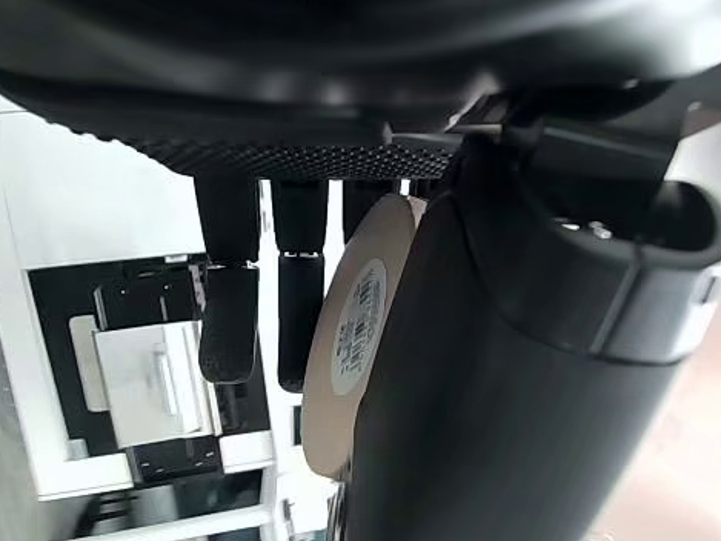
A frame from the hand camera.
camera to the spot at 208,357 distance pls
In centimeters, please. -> ~15.1 centimeters.
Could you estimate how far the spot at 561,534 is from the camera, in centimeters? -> ~6.9 centimeters.
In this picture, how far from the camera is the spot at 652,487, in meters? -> ~0.112 meters.
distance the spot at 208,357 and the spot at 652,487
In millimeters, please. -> ~126 millimeters.
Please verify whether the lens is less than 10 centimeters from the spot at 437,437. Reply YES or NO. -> YES.
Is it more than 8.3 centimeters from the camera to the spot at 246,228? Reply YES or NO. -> YES.
